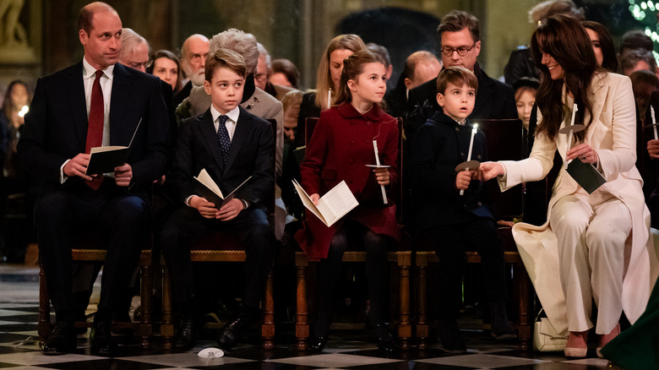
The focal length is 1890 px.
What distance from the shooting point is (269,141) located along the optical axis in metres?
9.41

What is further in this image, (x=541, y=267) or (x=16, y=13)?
(x=16, y=13)

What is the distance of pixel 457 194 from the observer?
889 centimetres

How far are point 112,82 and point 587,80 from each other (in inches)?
90.8

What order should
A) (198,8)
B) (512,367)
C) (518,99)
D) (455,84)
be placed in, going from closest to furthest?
1. (512,367)
2. (455,84)
3. (518,99)
4. (198,8)

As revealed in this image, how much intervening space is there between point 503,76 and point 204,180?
305 inches

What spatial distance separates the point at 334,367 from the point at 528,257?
59.5 inches

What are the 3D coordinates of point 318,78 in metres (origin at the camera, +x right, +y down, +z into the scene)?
(-0.06, -0.62, 11.03)

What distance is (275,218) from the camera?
9586mm

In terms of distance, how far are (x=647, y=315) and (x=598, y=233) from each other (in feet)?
4.52

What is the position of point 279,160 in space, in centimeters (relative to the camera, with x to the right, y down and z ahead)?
(-27, -13, 1012)

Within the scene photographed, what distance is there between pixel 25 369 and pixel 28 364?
272mm

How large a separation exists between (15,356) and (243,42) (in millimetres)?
2887

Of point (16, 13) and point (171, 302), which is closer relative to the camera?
point (171, 302)

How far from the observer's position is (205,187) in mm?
8711

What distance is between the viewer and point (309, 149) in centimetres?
930

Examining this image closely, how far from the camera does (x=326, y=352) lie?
859 cm

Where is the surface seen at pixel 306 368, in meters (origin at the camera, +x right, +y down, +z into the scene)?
(-0.09, 0.74, 7.62)

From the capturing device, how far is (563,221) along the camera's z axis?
859cm

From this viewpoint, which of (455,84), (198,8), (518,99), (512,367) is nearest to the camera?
(512,367)

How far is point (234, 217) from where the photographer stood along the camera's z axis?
29.3 ft

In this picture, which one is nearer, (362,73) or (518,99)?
(362,73)

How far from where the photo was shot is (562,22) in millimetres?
8922
